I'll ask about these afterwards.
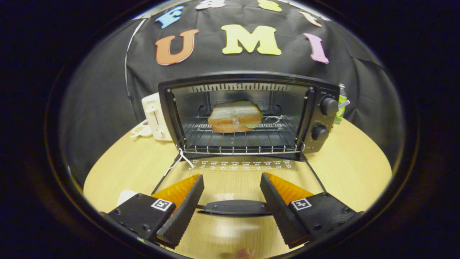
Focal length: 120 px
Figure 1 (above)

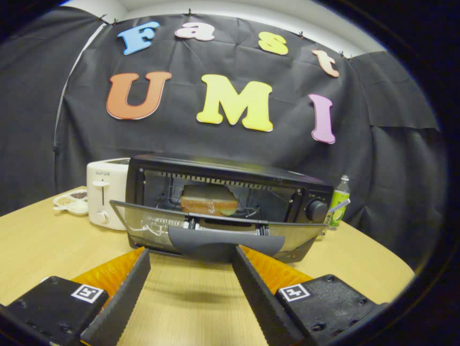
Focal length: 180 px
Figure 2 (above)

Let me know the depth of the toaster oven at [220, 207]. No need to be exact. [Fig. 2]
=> 28 centimetres.
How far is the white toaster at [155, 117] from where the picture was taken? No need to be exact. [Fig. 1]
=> 27 centimetres.
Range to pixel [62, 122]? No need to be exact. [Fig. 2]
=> 60 centimetres.
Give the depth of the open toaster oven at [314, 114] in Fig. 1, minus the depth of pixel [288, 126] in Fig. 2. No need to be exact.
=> -69 centimetres.
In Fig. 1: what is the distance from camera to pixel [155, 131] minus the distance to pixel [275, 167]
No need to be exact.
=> 7 centimetres.
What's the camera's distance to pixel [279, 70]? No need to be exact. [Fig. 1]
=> 58 centimetres.
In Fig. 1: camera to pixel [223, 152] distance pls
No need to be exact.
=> 23 centimetres.
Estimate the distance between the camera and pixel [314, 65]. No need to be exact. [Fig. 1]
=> 52 centimetres.
